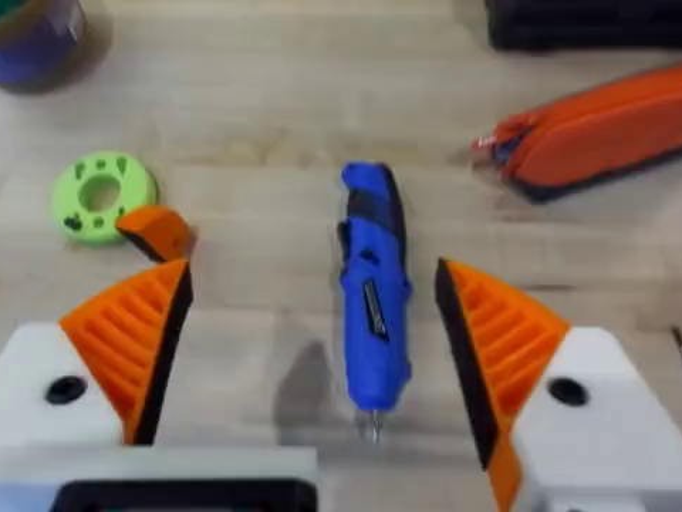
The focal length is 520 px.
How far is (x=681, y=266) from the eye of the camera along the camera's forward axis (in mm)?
443

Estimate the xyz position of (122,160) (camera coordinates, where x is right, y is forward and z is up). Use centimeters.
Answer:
(-19.7, 45.6, 8.7)

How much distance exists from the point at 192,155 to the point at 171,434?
246mm

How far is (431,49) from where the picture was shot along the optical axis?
518 mm

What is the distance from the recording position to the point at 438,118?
0.490 m

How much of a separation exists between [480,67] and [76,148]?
0.398m

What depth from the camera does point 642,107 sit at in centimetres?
38.5

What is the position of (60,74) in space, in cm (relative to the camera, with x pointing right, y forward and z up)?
(-28.5, 50.9, 18.5)

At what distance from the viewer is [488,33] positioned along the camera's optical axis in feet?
1.720

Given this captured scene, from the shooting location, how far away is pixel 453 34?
1.718ft

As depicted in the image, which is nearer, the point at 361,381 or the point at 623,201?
the point at 361,381

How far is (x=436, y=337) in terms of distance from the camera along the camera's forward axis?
0.424 meters

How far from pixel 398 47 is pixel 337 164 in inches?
5.71

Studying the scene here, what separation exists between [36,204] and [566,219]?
473 millimetres

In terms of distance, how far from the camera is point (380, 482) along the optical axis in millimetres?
391

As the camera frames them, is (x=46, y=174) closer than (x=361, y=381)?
No

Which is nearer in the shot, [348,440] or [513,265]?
[348,440]
